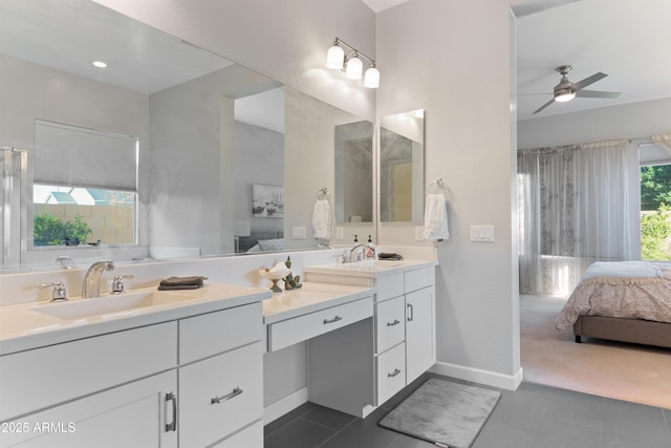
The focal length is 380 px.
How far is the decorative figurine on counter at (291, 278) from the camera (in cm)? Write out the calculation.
Endpoints: (289, 255), (292, 289)
Physical size ≈ 19.2 cm
Size in pixels = √((292 − 289)² + (289 − 255)²) = 34 px
Distance from the camera = focal length × physical size ÷ size in pixels = 380 × 19.2 ÷ 34 = 214.6 cm
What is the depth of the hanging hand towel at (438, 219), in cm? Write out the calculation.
Endpoints: (436, 193), (436, 240)
Physical size ≈ 34.6 cm
Size in pixels = 240 − 193 = 47 px
Distance from the camera = focal length × physical size ÷ size in pixels = 380 × 34.6 ÷ 47 = 279.7 cm
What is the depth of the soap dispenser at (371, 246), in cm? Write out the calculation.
Endpoints: (371, 235), (369, 258)
Physical size ≈ 18.6 cm
Size in pixels = √((371 − 369)² + (258 − 235)²) = 23 px
Distance from the camera = focal length × physical size ÷ size in pixels = 380 × 18.6 ÷ 23 = 307.3 cm
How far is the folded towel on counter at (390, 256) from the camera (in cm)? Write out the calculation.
Endpoints: (377, 256), (402, 256)
Physical size ≈ 19.8 cm
Size in pixels = 402 − 377 = 25 px
Distance from the camera = focal length × physical size ÷ size in pixels = 380 × 19.8 ÷ 25 = 301.0 cm
